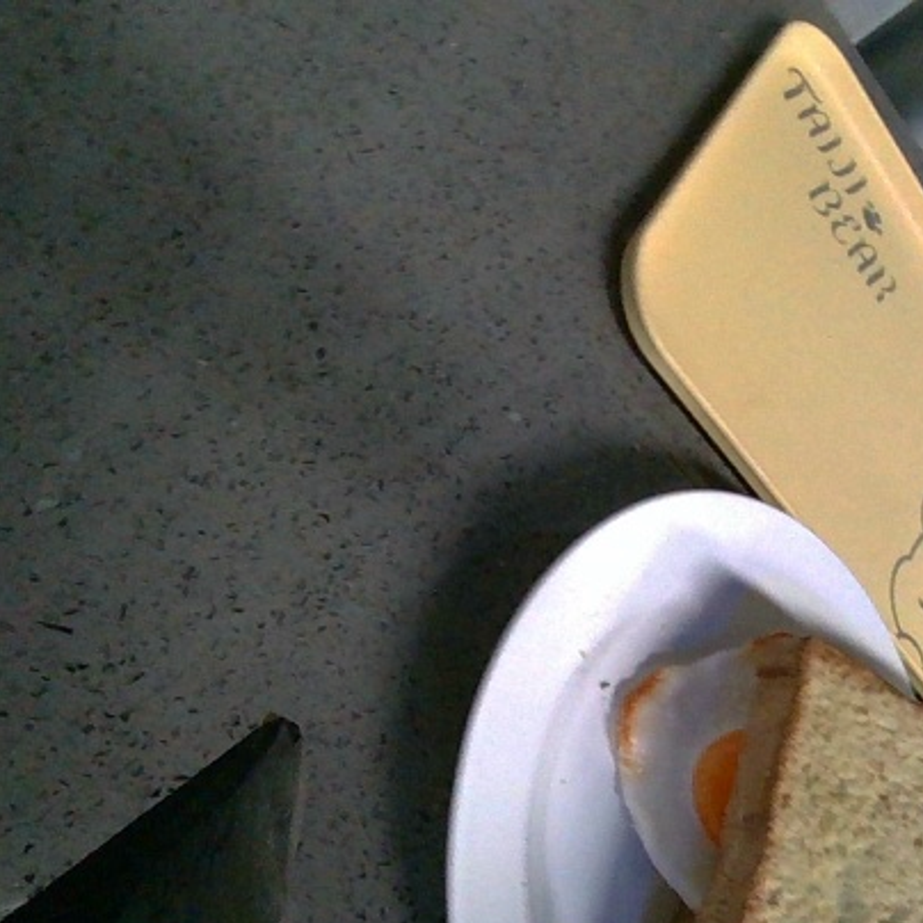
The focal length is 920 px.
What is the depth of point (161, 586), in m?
0.18
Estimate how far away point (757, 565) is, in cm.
28.5
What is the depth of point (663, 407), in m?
0.30
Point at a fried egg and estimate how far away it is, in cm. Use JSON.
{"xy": [677, 766], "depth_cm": 25.6}
